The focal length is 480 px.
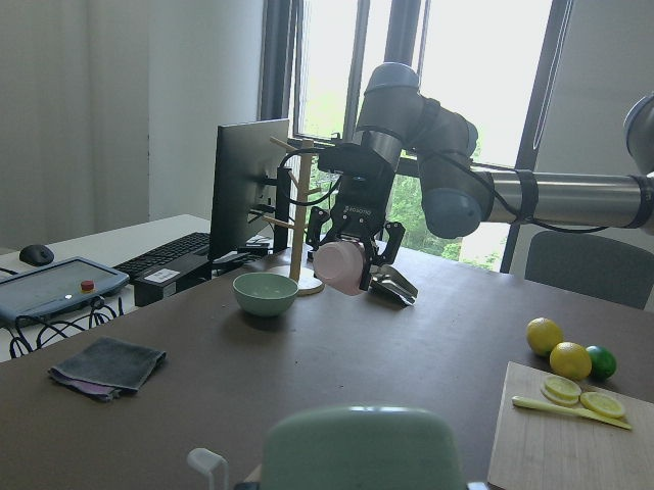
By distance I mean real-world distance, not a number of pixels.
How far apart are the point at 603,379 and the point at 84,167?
259.7cm

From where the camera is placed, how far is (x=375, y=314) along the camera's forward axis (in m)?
1.030

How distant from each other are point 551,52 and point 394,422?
2.669 meters

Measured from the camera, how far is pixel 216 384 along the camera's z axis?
2.402 feet

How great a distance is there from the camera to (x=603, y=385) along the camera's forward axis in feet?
2.798

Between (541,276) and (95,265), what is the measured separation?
1.586 m

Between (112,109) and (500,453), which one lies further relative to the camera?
(112,109)

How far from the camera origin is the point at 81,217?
2.664m

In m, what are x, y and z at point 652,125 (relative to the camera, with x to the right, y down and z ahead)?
(0.494, -0.187, 0.719)

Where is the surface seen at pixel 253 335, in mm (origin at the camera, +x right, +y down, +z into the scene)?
(-138, 164, 889)

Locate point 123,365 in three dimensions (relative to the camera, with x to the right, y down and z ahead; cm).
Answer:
(-31.5, 18.3, 73.4)

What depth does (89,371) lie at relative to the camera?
2.338 feet

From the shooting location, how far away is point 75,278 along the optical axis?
3.946 feet

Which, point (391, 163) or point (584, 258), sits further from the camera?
point (584, 258)

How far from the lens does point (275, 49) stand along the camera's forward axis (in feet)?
10.209

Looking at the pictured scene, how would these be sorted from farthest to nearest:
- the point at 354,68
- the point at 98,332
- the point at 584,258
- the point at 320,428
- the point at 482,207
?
the point at 584,258, the point at 354,68, the point at 98,332, the point at 482,207, the point at 320,428

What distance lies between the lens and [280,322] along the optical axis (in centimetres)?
95.0

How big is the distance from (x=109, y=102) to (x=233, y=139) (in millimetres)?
1700

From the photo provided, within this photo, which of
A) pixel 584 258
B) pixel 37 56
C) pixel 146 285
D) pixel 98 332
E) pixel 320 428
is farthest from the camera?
pixel 37 56

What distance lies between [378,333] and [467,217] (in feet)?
1.338

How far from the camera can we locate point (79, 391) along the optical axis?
0.676 meters

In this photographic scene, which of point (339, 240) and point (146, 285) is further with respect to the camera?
point (146, 285)

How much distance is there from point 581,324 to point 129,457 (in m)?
0.990
